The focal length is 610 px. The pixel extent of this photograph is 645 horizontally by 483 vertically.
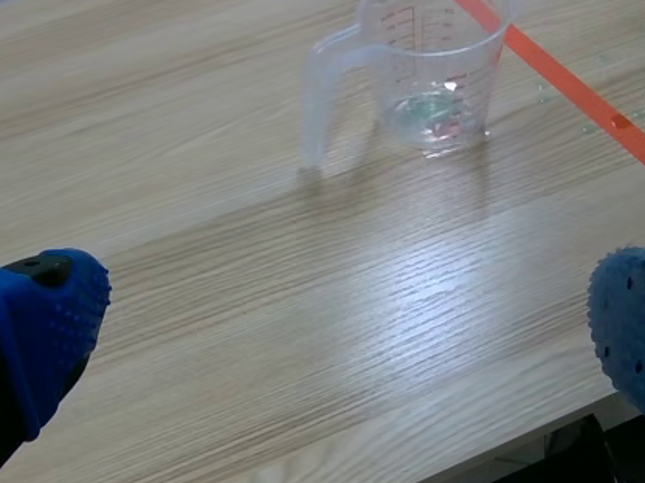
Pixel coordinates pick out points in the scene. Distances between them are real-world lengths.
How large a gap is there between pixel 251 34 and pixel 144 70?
9.6 centimetres

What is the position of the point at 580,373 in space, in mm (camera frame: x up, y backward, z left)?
(-66, -304, -128)

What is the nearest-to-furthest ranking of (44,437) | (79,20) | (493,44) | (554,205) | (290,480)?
(290,480), (44,437), (493,44), (554,205), (79,20)

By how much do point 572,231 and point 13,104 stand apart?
17.20 inches

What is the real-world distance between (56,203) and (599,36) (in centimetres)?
42.4

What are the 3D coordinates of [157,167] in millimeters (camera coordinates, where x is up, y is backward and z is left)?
(52, -428, 117)

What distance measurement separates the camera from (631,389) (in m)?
0.100

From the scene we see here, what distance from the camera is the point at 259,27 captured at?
1.746 ft

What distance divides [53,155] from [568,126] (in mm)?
368

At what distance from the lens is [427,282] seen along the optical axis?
0.347 metres

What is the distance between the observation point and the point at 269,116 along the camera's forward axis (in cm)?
45.3

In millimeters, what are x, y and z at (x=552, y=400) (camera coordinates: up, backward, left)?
(-77, -297, -111)

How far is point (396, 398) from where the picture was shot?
0.304 m

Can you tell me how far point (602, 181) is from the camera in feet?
1.258

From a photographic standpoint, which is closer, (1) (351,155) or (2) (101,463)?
(2) (101,463)

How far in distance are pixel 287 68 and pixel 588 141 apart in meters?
0.231

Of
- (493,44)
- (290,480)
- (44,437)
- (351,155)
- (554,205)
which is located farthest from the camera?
(351,155)

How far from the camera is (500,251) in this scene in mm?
356

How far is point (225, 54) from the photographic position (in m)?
0.511

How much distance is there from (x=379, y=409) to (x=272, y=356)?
0.208 ft

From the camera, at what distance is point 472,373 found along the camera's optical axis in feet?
1.015

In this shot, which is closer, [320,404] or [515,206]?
[320,404]

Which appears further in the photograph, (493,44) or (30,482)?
(493,44)
